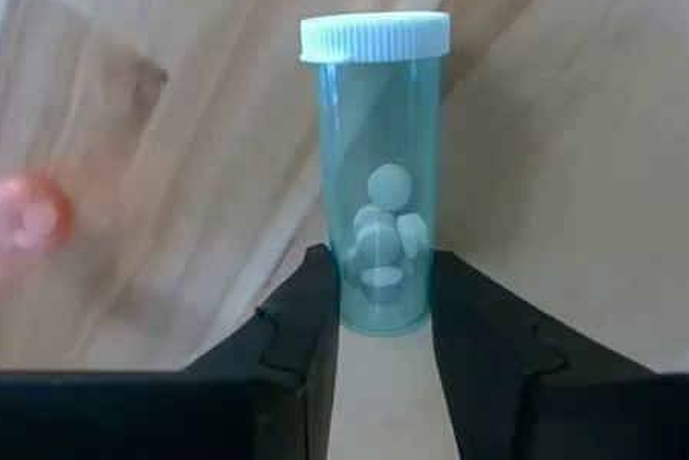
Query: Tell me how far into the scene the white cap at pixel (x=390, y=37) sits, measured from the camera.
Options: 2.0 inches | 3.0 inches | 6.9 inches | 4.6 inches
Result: 3.0 inches
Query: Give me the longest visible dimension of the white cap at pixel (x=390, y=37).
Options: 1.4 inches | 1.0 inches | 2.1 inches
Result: 1.0 inches
